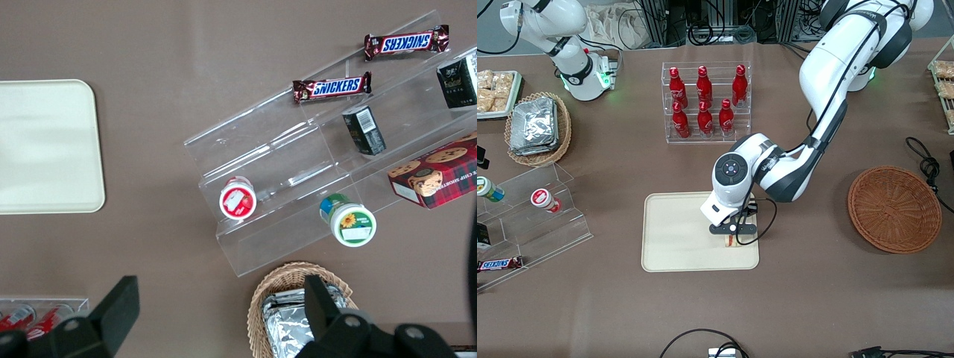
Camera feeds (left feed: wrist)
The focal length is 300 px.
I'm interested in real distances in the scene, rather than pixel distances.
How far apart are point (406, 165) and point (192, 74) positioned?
390 millimetres

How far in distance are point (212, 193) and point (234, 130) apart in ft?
0.421

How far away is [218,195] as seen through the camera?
22.56 inches

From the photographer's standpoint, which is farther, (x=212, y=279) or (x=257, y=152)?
(x=212, y=279)

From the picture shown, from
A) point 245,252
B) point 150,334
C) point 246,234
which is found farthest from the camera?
point 150,334

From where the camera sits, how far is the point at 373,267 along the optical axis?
0.615 m

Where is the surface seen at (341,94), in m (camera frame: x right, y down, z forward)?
(0.170, -0.143, 0.516)

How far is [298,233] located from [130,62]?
43.6 cm

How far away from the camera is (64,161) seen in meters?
0.581

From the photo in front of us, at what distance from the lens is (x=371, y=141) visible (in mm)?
434

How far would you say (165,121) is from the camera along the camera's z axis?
562mm

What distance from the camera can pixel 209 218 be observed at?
1.971 feet

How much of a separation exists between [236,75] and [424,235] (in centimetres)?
48.7

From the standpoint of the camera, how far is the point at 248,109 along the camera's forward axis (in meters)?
0.555

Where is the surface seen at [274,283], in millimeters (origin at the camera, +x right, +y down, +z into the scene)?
(65, 221, 610)

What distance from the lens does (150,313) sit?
637 millimetres

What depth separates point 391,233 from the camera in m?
0.599

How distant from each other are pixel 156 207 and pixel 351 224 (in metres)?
0.389

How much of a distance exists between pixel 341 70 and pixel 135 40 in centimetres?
37.8

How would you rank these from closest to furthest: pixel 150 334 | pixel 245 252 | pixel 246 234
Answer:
pixel 245 252
pixel 246 234
pixel 150 334

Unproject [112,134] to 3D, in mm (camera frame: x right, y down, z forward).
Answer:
(-251, -81, 569)

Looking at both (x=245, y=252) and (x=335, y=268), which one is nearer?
(x=245, y=252)

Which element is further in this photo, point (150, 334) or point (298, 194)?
point (150, 334)
